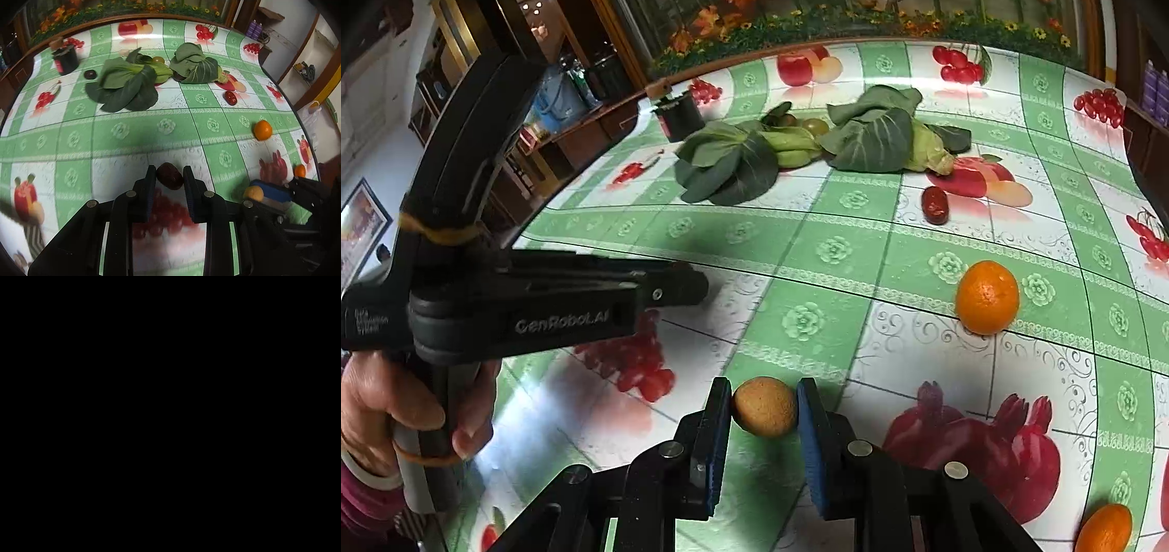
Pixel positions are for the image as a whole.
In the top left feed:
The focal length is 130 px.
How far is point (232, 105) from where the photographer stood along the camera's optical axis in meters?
0.21

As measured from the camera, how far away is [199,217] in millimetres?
67

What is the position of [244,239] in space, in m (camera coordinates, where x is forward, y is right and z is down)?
(0.044, 0.039, 0.052)

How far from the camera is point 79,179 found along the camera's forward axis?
122mm

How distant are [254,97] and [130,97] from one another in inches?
10.25

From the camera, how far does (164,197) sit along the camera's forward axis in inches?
5.05

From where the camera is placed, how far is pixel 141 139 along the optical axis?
0.16 m

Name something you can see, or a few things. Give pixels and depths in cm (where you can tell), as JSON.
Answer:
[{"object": "fruit-print tablecloth", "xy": [128, 132], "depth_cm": 15.8}, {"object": "dark red date", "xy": [170, 179], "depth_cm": 11.0}, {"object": "dark jar", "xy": [65, 59]}, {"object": "dark round fruit", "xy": [90, 74], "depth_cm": 18.7}, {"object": "greenish fruit", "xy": [159, 59], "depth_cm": 21.0}]

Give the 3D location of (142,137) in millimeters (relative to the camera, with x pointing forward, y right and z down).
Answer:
(158, -32, -1)

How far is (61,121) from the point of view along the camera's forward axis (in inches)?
5.93

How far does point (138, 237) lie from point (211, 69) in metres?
0.26

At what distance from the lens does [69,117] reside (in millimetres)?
155

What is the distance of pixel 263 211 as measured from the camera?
0.176 ft

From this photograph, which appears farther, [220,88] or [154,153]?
[220,88]

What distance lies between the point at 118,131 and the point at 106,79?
7.7cm

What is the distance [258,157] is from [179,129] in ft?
0.43

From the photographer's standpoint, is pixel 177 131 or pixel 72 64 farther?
pixel 72 64

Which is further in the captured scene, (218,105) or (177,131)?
(218,105)
